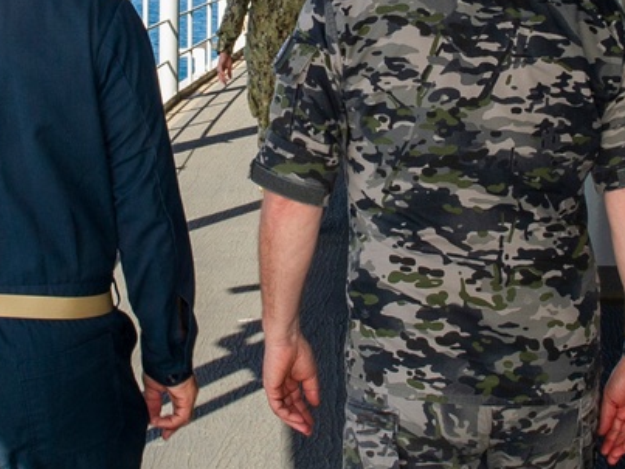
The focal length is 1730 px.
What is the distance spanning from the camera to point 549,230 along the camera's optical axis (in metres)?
2.63

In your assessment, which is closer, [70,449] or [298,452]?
[70,449]

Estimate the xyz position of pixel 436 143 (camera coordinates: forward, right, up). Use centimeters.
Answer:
(257, 18, 13)

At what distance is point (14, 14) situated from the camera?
257 cm

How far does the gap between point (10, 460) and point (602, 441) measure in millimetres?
968

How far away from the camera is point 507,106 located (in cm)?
256

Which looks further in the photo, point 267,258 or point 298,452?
point 298,452

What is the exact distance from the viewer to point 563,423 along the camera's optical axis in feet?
8.78

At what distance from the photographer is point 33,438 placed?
2565 millimetres

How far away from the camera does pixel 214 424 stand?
5.36 meters

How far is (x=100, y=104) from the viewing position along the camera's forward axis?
262cm

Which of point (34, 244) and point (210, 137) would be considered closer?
point (34, 244)

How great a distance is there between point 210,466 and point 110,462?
2.25 metres

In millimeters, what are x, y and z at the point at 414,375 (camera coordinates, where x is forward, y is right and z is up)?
(2627, 155, -213)

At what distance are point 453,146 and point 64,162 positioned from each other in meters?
0.58

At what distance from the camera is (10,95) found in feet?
8.40

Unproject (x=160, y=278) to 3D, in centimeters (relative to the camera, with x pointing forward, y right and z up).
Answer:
(268, -24, -7)

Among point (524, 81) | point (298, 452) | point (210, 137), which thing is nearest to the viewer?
point (524, 81)

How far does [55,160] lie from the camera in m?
2.59

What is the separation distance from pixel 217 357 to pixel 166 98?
362 inches

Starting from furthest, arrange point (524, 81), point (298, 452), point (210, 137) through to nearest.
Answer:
point (210, 137) > point (298, 452) > point (524, 81)

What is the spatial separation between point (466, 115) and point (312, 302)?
4465mm

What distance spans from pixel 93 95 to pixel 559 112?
0.70 metres
